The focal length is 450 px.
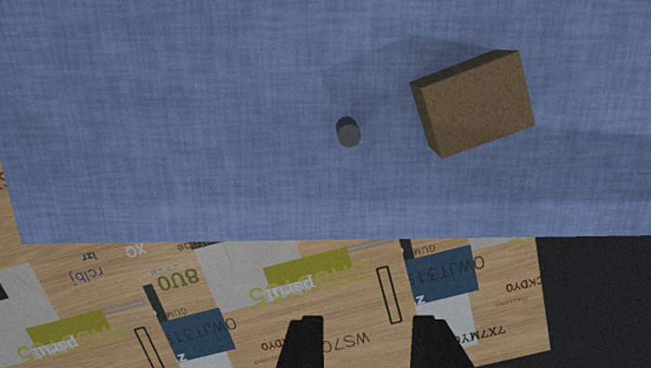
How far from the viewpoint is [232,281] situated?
18.59 inches

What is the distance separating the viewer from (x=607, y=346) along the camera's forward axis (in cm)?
156.4

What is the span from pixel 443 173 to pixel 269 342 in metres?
0.267

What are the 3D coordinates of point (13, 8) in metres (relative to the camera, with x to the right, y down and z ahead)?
(-0.271, -0.152, 0.386)

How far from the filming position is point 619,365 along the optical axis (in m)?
1.590

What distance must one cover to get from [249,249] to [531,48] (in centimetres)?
33.0

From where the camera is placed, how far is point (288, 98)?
0.414m

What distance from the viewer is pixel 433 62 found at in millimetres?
406

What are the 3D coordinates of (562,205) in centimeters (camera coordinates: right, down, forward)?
(23.9, 2.2, 45.1)

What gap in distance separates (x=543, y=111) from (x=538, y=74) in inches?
1.38

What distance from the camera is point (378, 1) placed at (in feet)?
1.279

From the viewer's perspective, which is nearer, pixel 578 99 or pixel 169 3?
pixel 169 3

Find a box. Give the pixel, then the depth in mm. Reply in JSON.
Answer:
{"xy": [474, 102], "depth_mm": 367}

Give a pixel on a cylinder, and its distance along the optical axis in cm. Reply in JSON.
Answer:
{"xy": [348, 132], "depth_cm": 38.2}

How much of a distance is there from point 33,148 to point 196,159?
0.510ft

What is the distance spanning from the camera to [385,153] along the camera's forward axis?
43.2 cm

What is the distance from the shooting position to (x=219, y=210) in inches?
17.59
